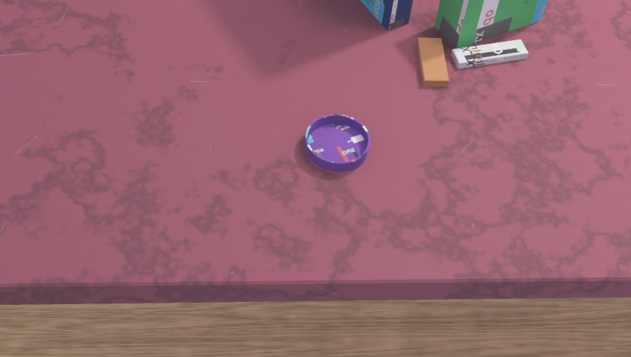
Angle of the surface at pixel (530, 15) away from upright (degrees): 0 degrees
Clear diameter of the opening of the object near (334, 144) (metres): 0.053 metres
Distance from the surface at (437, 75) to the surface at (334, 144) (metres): 0.129 metres
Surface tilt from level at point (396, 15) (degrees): 90 degrees
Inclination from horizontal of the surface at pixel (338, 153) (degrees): 0 degrees
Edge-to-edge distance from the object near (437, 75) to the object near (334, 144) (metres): 0.086 metres
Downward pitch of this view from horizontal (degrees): 51 degrees
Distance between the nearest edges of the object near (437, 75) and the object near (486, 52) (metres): 0.009 metres
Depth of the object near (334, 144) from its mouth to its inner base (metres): 0.010 metres
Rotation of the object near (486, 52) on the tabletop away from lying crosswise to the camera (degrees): 15 degrees
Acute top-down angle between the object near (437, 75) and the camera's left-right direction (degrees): 87 degrees
